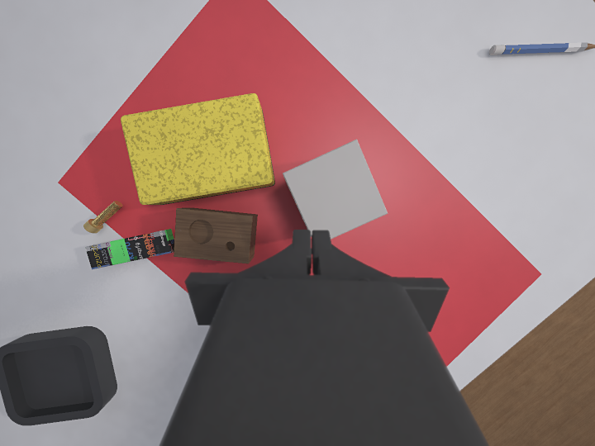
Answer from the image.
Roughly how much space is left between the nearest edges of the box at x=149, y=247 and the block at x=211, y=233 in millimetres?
10
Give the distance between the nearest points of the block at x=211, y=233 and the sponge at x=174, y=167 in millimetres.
7
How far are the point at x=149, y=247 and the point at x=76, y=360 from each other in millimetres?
137
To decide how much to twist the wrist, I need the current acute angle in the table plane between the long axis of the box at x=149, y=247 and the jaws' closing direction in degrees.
13
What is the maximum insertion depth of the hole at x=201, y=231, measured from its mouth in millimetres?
4
